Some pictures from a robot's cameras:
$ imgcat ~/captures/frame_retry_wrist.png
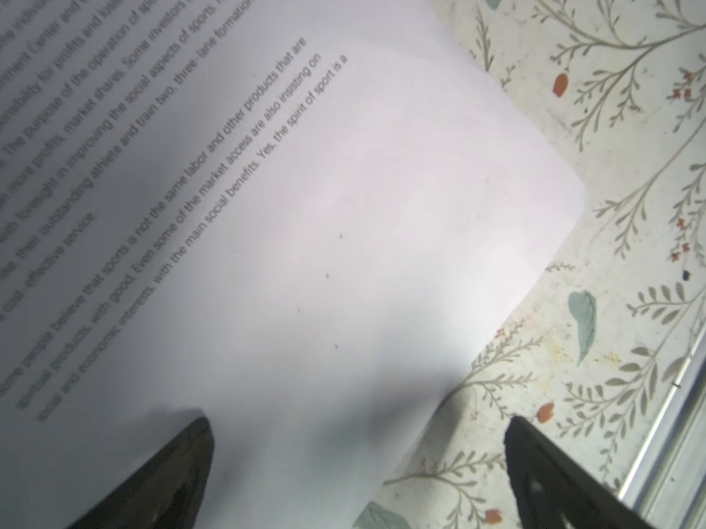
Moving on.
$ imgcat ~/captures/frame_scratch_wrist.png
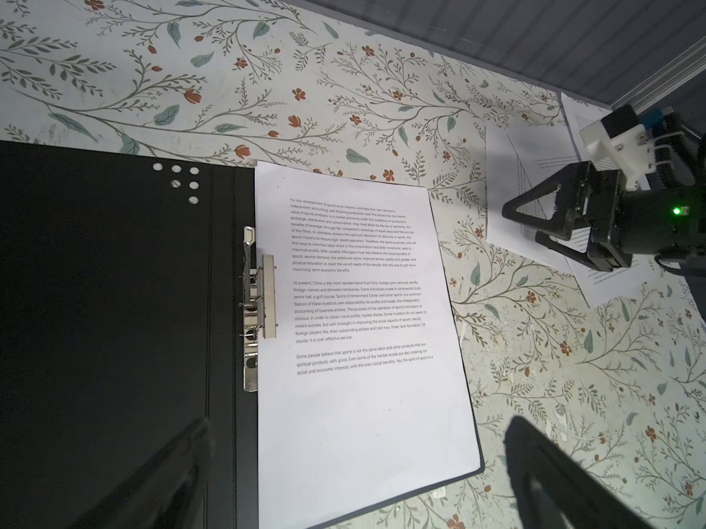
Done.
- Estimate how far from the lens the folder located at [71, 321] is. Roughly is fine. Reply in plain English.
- The range from the camera to the folder located at [71, 321] is 9 inches.
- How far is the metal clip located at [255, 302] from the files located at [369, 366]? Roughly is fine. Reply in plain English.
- The metal clip located at [255, 302] and the files located at [369, 366] sit about 5 inches from each other.
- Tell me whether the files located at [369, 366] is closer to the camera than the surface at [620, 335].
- Yes.
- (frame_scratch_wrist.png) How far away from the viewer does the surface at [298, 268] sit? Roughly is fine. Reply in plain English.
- The depth at the surface at [298, 268] is 12 inches.
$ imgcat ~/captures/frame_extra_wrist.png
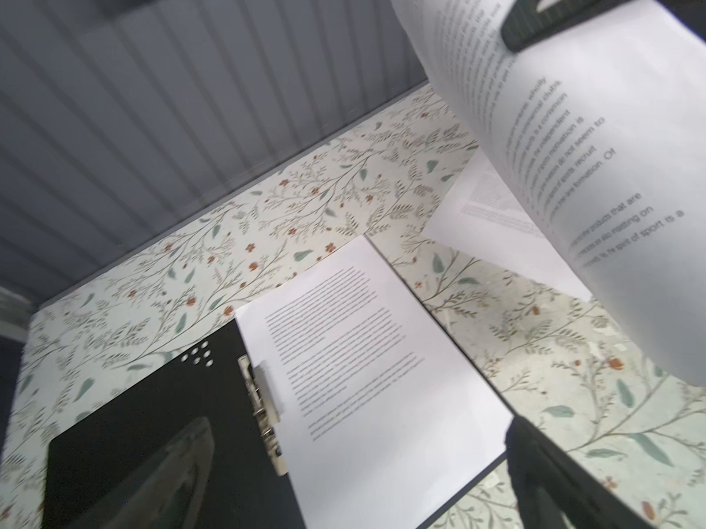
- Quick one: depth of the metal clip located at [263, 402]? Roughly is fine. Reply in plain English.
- From the viewpoint of this photo, the metal clip located at [263, 402] is 13 inches away.
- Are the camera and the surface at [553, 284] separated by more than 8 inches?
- Yes.
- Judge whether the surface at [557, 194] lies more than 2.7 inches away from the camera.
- Yes.
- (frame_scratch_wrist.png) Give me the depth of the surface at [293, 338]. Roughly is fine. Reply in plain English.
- As far as I can tell, the surface at [293, 338] is 11 inches from the camera.
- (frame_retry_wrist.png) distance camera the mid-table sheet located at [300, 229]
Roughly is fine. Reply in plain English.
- The mid-table sheet located at [300, 229] has a depth from the camera of 4 inches.
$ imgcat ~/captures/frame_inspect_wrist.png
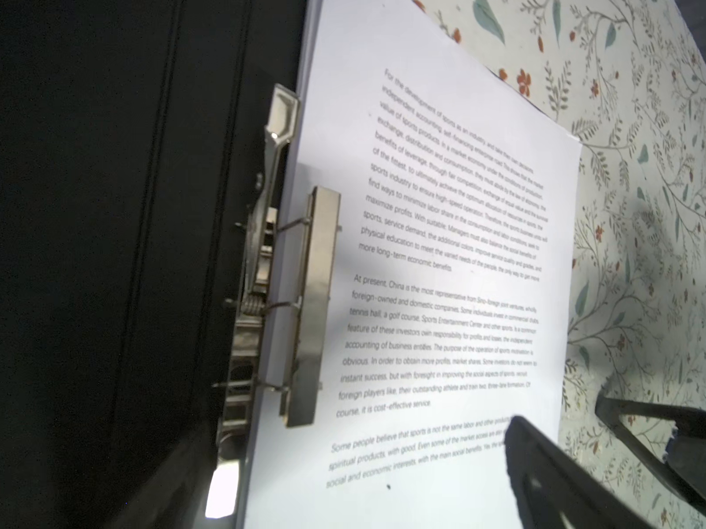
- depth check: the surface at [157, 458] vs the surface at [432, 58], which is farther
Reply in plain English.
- Depth comparison of the surface at [157, 458] and the surface at [432, 58]: the farther is the surface at [432, 58].
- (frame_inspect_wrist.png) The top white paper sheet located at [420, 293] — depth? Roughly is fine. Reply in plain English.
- The top white paper sheet located at [420, 293] sits 6 inches from the camera.
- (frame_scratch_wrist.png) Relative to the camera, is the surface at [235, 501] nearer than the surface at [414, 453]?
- Yes.
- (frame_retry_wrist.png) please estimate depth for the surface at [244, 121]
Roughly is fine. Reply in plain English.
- The range from the camera to the surface at [244, 121] is 4 inches.
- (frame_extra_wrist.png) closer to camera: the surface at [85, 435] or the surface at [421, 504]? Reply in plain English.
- Of the surface at [85, 435] and the surface at [421, 504], the shallower in depth is the surface at [421, 504].
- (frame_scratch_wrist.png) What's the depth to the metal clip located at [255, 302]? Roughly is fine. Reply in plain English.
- The camera sees the metal clip located at [255, 302] at a depth of 10 inches.
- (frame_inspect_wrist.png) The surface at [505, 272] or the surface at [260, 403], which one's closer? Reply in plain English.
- Comparing how far the surface at [260, 403] and the surface at [505, 272] are from the camera, the nearer is the surface at [260, 403].
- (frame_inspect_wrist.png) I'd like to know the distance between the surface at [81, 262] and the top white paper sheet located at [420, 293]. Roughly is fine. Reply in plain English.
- The Euclidean distance from the surface at [81, 262] to the top white paper sheet located at [420, 293] measures 5 inches.
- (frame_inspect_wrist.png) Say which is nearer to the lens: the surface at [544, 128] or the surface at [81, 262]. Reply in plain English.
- Depth-wise, of the surface at [544, 128] and the surface at [81, 262], the nearer is the surface at [81, 262].
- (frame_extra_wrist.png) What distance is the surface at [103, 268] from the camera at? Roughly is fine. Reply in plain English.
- Measured from the camera, the surface at [103, 268] is 24 inches away.
